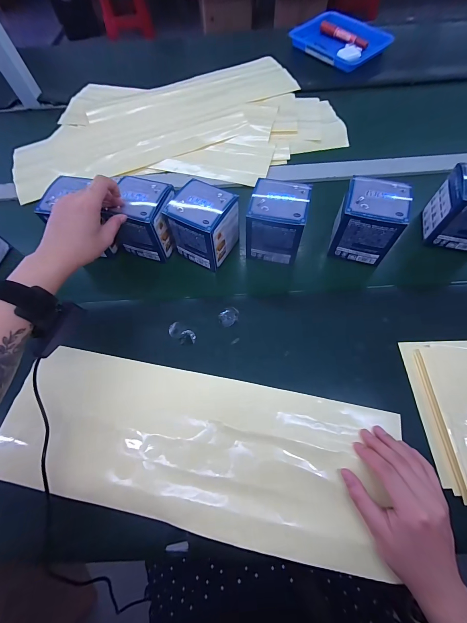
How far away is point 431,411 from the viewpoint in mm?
314

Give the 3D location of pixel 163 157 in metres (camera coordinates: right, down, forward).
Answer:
(-0.145, -0.320, 0.539)

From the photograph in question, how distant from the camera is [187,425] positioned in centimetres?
31.6

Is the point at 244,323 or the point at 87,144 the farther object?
the point at 87,144

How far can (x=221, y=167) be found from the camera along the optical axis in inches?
20.52

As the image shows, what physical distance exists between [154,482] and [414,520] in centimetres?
25.7

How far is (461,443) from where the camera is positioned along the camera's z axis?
292 mm

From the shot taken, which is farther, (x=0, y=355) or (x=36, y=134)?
(x=36, y=134)

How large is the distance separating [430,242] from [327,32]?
0.69m

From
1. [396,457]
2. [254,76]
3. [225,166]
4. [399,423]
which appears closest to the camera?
[396,457]

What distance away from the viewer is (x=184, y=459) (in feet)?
0.98

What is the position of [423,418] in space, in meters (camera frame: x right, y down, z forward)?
(0.232, 0.131, 0.316)

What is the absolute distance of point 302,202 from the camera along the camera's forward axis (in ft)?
1.15

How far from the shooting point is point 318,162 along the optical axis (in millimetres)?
535

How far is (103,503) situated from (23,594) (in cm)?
56.7

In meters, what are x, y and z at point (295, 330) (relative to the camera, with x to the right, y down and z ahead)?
(0.091, 0.028, 0.379)

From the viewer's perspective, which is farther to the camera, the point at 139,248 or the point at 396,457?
the point at 139,248

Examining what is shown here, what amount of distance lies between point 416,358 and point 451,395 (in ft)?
0.18

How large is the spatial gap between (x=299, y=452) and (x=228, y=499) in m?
0.09

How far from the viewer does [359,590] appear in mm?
371

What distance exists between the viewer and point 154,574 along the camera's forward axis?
1.403 ft

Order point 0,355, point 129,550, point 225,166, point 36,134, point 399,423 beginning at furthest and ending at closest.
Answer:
point 36,134
point 225,166
point 129,550
point 399,423
point 0,355

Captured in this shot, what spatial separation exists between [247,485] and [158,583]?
0.986 feet
